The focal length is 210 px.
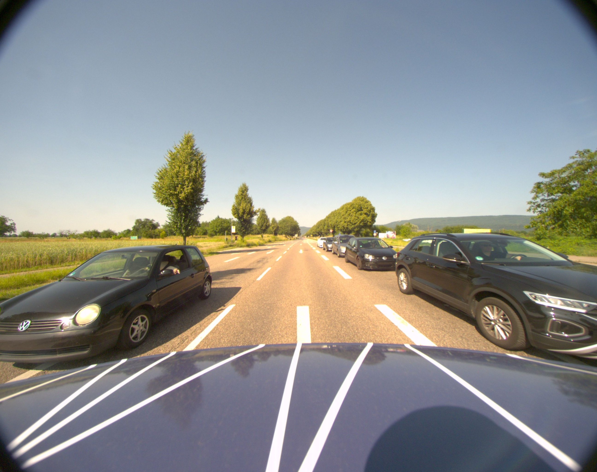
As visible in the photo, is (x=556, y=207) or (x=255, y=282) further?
(x=556, y=207)

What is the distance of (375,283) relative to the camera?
7.20 metres

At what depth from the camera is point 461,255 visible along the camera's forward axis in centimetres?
533

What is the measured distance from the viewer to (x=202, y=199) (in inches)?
746

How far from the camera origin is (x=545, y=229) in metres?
23.5

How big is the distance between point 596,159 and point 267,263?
35.6 metres

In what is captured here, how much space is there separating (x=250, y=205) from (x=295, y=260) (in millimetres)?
26161

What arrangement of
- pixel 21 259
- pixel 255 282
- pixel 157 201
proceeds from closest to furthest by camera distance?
pixel 255 282 → pixel 21 259 → pixel 157 201

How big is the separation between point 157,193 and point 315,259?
14.7 meters

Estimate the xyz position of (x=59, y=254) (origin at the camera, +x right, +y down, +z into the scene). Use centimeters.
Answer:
(-1649, 107, 1441)

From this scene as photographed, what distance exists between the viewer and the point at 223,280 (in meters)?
8.26

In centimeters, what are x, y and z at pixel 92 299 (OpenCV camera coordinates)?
(-295, 87, 299)

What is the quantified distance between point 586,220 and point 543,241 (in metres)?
3.87

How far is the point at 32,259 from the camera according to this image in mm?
12633

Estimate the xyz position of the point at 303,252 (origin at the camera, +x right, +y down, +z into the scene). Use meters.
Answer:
(0.40, 1.41, 21.46)

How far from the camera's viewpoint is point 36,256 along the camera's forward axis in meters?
13.2

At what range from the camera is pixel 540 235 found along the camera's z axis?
72.4 ft

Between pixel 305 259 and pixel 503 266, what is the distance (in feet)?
36.2

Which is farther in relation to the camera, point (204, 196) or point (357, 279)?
point (204, 196)

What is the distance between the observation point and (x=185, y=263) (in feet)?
15.2

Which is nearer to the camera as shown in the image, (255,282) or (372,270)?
(255,282)

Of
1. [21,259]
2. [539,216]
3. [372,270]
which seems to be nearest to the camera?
[372,270]

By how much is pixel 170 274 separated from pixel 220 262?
404 inches
